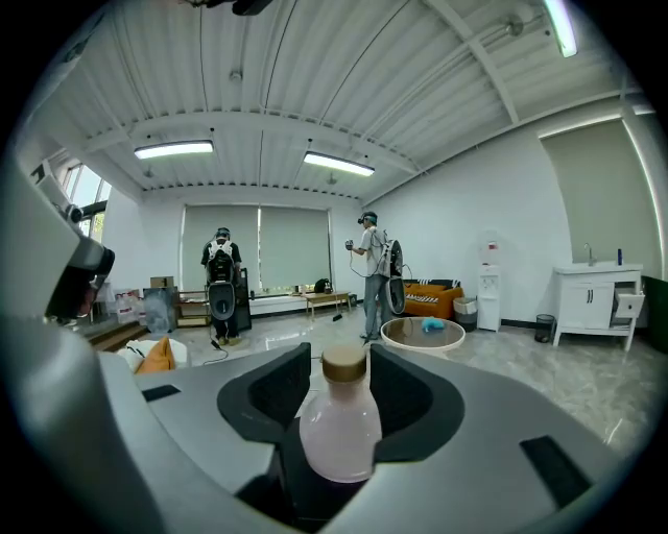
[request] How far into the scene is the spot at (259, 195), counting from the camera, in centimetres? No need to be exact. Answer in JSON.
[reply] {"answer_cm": 329}
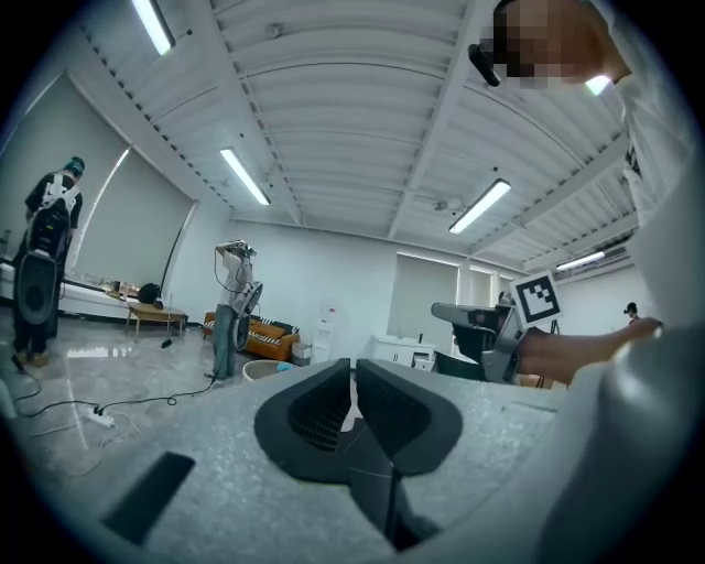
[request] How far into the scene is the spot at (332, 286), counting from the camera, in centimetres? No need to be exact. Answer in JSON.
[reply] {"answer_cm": 340}
